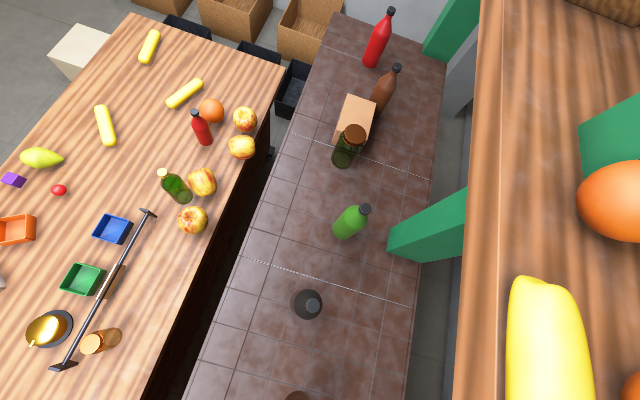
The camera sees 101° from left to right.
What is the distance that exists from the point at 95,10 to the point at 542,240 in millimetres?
3716

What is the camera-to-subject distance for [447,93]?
100.59 inches

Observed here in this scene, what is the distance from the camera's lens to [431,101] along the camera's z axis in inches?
47.89

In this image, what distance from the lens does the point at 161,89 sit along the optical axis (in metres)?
1.333

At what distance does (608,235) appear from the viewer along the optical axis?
29.2 centimetres

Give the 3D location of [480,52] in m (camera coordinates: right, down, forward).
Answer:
(0.286, -0.262, 0.470)

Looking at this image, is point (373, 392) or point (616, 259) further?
point (373, 392)

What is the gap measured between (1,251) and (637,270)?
1.717 metres

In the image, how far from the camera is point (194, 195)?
3.892ft

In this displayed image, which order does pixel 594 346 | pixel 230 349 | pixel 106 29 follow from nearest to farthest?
1. pixel 594 346
2. pixel 230 349
3. pixel 106 29

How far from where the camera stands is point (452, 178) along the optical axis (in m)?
2.565

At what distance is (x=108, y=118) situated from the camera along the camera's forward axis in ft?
3.930

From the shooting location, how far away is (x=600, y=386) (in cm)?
25.8

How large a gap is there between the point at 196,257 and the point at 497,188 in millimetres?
1101

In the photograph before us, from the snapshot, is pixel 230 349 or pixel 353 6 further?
pixel 353 6

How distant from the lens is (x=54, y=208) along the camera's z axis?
42.19 inches

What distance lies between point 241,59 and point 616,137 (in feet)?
5.180

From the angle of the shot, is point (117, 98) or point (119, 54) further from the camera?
point (119, 54)

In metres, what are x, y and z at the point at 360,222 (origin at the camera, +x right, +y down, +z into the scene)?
(0.115, 0.064, 0.753)

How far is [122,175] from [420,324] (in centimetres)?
216.4

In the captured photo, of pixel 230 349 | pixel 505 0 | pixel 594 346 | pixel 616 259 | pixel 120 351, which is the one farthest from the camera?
pixel 120 351

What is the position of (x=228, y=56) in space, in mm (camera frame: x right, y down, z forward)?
(-510, -800, 1472)

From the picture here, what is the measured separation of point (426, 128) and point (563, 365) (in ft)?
3.549
